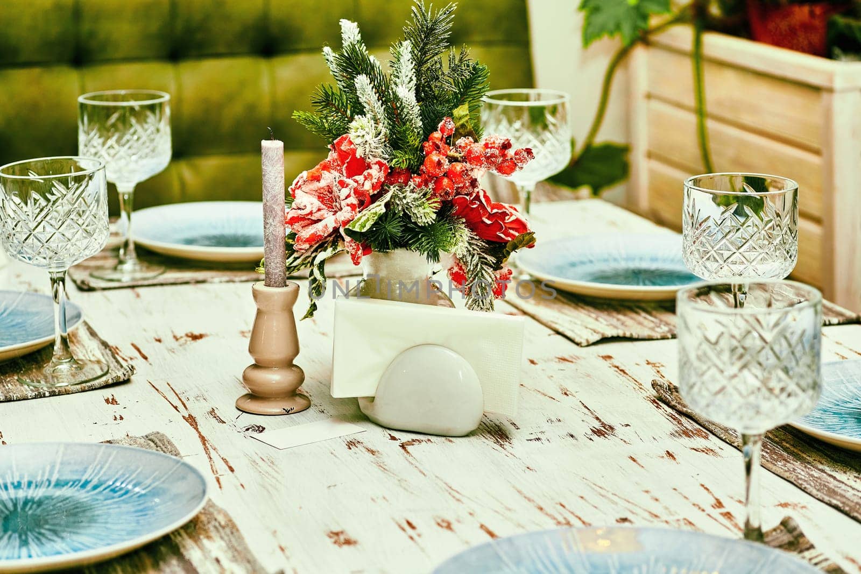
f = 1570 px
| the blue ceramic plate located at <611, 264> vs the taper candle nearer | the taper candle |
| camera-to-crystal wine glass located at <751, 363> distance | 99 cm |
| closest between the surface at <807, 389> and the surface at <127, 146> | the surface at <807, 389> |
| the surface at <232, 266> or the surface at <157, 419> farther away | the surface at <232, 266> |
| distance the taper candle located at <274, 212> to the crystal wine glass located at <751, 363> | 43 cm |
